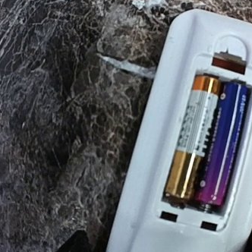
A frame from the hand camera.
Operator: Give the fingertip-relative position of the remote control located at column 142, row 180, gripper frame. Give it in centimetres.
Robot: 0.9cm left, 3.0cm up, 0.4cm forward
